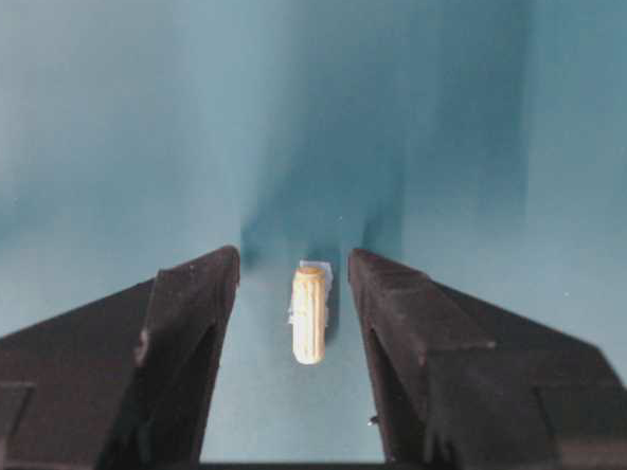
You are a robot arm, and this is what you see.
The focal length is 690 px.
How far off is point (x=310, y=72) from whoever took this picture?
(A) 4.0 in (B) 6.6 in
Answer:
(B) 6.6 in
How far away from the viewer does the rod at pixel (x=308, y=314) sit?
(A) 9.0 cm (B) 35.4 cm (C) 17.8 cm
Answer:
(C) 17.8 cm
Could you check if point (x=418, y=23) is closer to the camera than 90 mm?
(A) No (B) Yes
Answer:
(A) No
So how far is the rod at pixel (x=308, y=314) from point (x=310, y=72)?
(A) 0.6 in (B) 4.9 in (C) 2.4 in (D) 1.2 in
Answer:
(C) 2.4 in
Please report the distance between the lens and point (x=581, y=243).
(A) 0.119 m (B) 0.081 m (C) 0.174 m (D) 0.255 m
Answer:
(C) 0.174 m
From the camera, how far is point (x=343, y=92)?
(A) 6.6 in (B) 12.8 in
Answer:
(A) 6.6 in
